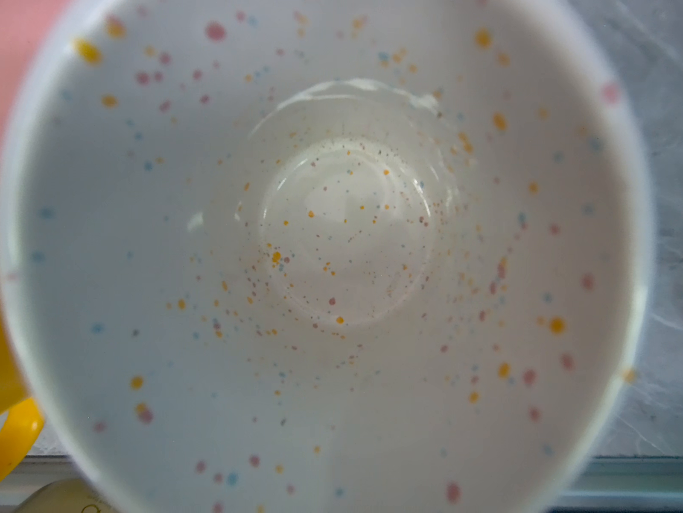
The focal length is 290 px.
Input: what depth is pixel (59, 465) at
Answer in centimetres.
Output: 17.2 cm
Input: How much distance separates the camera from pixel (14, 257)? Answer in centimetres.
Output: 4.2 cm
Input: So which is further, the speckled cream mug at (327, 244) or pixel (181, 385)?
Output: the speckled cream mug at (327, 244)
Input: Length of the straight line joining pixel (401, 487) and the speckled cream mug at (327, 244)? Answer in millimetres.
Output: 86 mm
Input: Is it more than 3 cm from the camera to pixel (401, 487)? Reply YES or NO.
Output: YES
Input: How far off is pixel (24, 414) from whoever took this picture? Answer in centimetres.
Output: 12.7 cm
